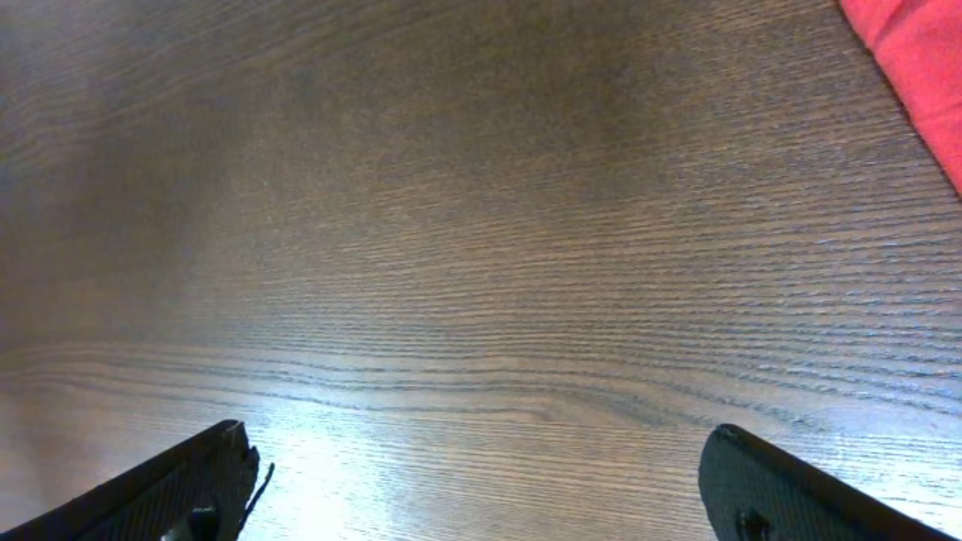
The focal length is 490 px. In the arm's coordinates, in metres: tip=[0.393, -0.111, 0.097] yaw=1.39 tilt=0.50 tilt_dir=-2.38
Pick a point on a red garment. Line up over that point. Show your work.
Red garment: pixel (910, 29)
Going straight down, the gripper lands at: (587, 322)
Gap right in the picture: about 0.087 m
Gap up in the picture: about 0.095 m
Picture right, in the arm's axes = (cos(yaw), sin(yaw)) = (cos(1.39), sin(1.39)) = (0.180, 0.984)
Picture up, in the arm's axes = (-sin(yaw), cos(yaw)) = (-0.984, 0.180)
Move = gap right * picture right + gap up * picture up = 0.087 * (0.180, 0.984) + 0.095 * (-0.984, 0.180) = (-0.078, 0.103) m
Target = tip + move = (0.393, -0.111) + (-0.078, 0.103) = (0.315, -0.008) m
Length of the move = sqrt((-0.078)^2 + 0.103^2) = 0.129 m
Lined up already (within 0.02 m)? 0.129 >= 0.02, so no
